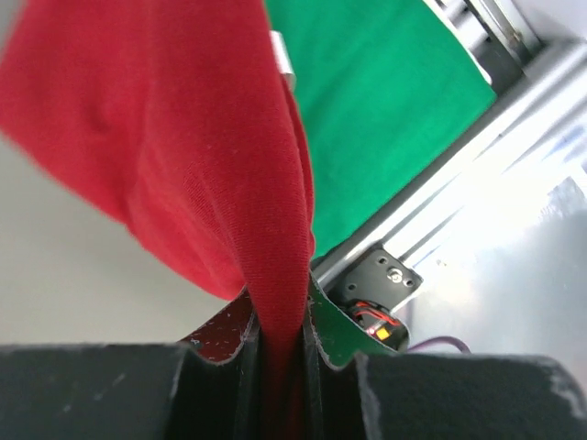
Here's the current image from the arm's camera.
- shallower of the surface at x=122, y=412 and the surface at x=526, y=245: surface at x=122, y=412
- shallower of the surface at x=393, y=256 and the surface at x=46, y=126: surface at x=46, y=126
- shallower of the surface at x=281, y=242 and the surface at x=16, y=189: surface at x=281, y=242
- the surface at x=526, y=245–the surface at x=16, y=189 distance (cm): 47
- the surface at x=234, y=34 observed depth (cm): 11
- estimated 3D distance, the surface at x=234, y=34 to the surface at x=122, y=412 (cm): 10
